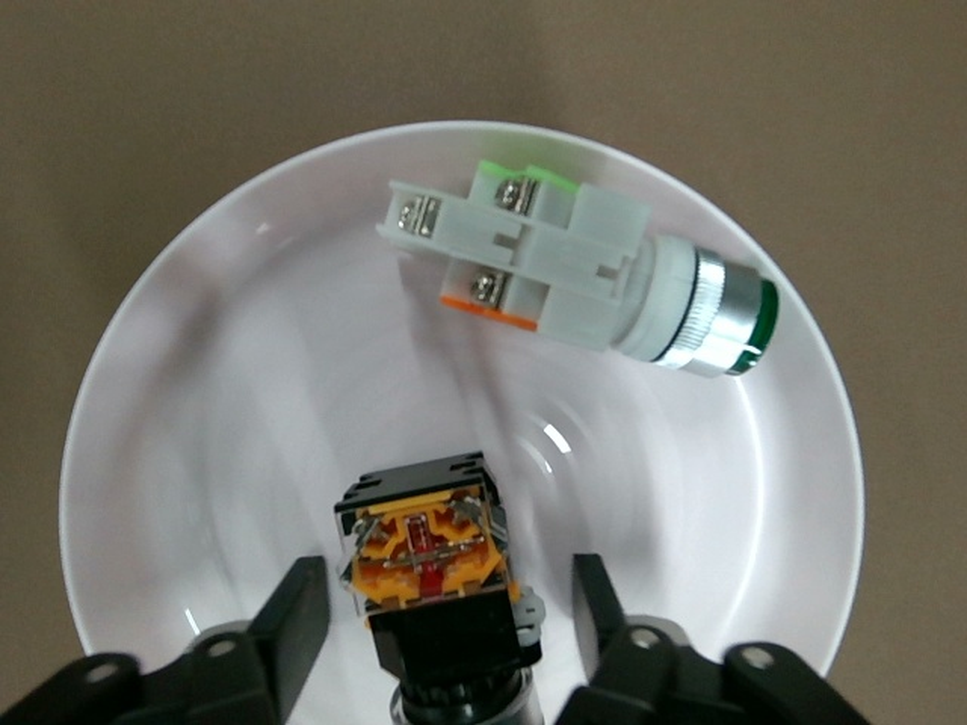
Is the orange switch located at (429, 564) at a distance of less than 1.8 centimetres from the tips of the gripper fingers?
Nope

